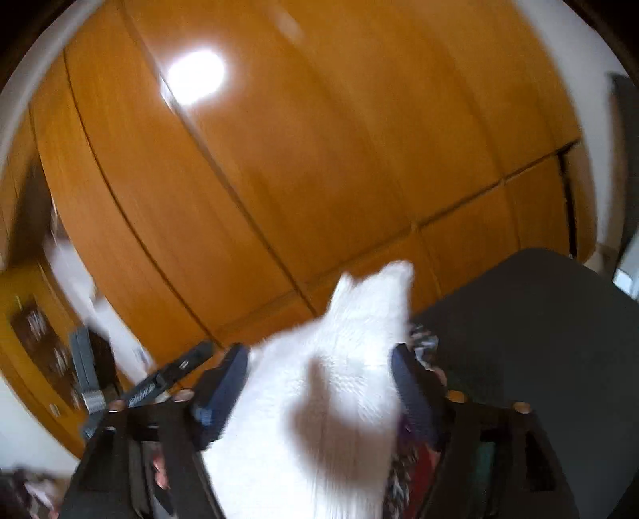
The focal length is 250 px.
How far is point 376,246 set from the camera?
2.230 feet

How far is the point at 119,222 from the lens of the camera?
588 mm

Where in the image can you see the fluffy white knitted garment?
(339, 359)

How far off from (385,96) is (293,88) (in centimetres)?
24.5

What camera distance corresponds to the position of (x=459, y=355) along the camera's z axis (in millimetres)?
476

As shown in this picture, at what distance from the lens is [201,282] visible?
2.293 ft

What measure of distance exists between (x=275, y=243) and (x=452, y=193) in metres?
0.54

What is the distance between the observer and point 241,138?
0.55 metres

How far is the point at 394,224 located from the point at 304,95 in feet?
1.43

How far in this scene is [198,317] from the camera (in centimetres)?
74.4

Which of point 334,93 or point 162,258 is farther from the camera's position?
point 162,258

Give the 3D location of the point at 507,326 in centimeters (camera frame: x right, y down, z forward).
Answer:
(43.6, 11.2, 43.5)

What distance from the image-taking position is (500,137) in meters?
0.53

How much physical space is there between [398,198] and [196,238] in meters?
0.58

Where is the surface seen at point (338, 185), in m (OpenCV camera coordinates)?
(0.052, -0.242, 0.611)

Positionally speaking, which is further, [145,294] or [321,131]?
[145,294]

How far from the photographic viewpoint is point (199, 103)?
19.51 inches
